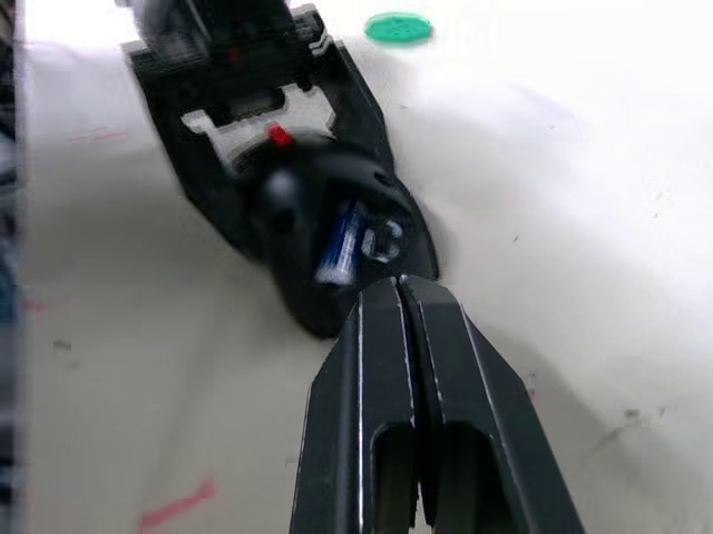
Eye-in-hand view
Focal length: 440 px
* **pixel (341, 70) observed depth:** 0.189m
* **pixel (365, 43) observed depth:** 0.309m
* **pixel (508, 87) observed depth:** 0.261m
* **pixel (22, 95) observed depth:** 0.295m
* **pixel (269, 190) observed depth:** 0.164m
* **pixel (341, 274) observed depth:** 0.146m
